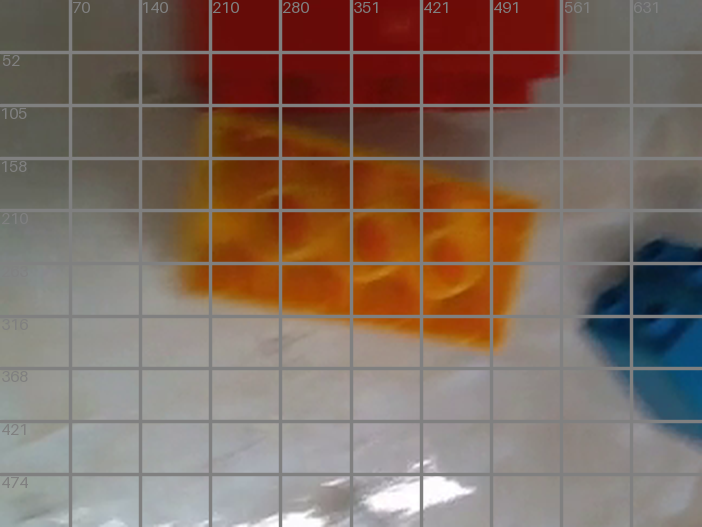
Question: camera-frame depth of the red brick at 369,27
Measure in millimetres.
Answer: 143 millimetres

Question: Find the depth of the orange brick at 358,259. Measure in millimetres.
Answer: 159 millimetres

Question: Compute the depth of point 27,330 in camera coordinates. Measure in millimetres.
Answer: 163 millimetres

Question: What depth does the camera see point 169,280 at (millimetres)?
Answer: 169 millimetres

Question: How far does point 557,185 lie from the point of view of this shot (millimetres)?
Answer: 193 millimetres

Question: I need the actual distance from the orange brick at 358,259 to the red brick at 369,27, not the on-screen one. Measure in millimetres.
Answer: 40 millimetres

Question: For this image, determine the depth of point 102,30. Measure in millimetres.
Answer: 161 millimetres

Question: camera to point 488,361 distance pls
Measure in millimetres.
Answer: 193 millimetres

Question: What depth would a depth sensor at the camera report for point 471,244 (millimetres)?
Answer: 164 millimetres

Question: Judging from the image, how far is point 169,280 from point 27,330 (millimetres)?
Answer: 27 millimetres

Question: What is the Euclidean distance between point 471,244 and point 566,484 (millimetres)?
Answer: 78 millimetres

